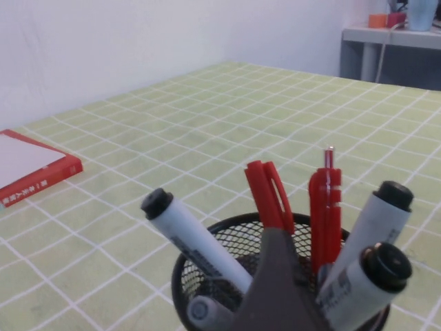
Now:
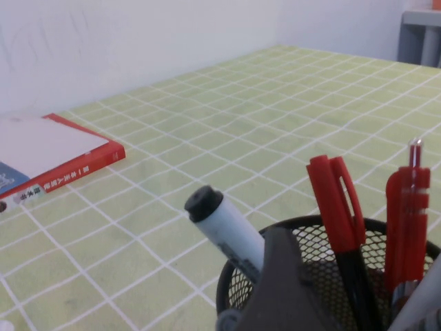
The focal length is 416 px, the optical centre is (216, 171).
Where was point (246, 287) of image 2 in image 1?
[197, 277]
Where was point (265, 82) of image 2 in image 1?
[217, 96]
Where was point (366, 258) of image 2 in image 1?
[297, 248]
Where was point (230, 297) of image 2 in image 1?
[183, 284]
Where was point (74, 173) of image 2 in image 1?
[32, 187]
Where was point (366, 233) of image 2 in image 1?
[295, 226]
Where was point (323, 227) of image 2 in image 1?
[261, 223]
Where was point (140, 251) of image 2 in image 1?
[101, 258]
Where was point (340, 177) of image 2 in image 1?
[271, 179]
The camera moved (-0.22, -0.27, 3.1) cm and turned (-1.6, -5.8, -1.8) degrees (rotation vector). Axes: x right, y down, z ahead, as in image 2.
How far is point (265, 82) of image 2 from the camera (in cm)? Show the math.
Same point in image 1: (217, 96)
Lens distortion: small
With the camera's turn undone = (217, 96) rotated by (1.6, 5.8, 1.8) degrees = (262, 84)
Parallax in x = 262 - 265 = -3 px, too small to triangulate
Estimated depth ~ 67.2 cm
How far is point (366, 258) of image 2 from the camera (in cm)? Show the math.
Same point in image 1: (297, 248)
Lens distortion: small
With the camera's turn undone = (297, 248) rotated by (1.6, 5.8, 1.8) degrees = (339, 241)
Parallax in x = 339 - 366 = -27 px
Pixels from centre = 339 - 216 = 123 px
Depth = (focal length * move right - pixels from centre * move ahead) / parallax = (416 * (-0.22) - 123 * 3.1) / (-27) = (-91.52 - 381.3) / (-27) = -472.82 / (-27) = 17.5 cm
